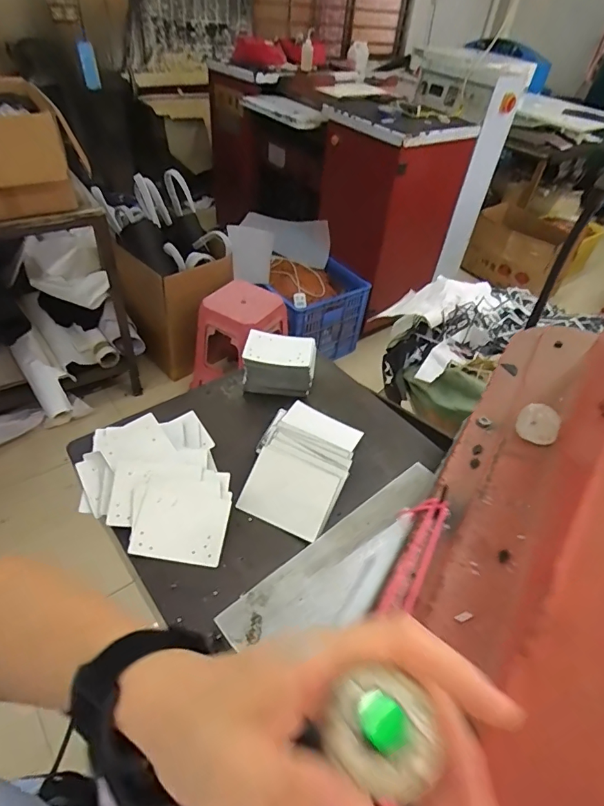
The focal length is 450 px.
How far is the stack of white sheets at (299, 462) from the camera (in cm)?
58.7
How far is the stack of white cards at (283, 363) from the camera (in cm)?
70.8
